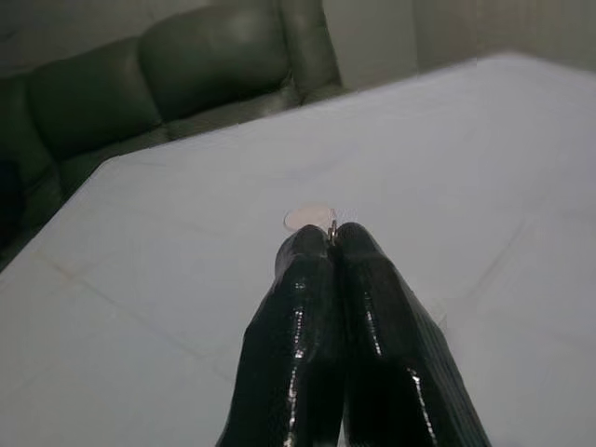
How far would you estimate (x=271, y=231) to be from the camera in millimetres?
356

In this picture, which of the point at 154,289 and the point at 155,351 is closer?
the point at 155,351

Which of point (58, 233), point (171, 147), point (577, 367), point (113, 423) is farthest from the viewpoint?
point (171, 147)

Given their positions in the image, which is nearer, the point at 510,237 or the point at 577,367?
the point at 577,367

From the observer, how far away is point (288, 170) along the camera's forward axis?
45.7 cm

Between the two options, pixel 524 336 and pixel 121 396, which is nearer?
pixel 524 336

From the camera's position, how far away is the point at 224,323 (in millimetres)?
272

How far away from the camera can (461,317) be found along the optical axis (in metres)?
0.223

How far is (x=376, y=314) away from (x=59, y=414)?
27.0 centimetres

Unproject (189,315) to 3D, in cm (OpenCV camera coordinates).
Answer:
(-8.2, 7.4, 29.0)

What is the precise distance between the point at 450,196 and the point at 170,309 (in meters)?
0.248

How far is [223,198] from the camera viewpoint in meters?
0.441

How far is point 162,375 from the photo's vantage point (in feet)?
0.815

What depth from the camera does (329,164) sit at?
0.440 meters

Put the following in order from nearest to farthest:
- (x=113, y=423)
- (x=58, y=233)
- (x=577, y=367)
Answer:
(x=577, y=367), (x=113, y=423), (x=58, y=233)

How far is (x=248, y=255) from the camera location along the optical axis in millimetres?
335

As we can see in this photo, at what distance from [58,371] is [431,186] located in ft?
1.100

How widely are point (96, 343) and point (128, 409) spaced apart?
82mm

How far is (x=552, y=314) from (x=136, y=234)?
39.0 cm

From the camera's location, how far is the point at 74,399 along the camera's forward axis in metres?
0.252

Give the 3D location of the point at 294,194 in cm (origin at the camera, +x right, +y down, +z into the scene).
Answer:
(-0.3, -2.5, 40.5)

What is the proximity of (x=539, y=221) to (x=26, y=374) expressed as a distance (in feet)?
1.284

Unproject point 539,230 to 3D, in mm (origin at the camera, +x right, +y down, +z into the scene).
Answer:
(167, 9, 260)
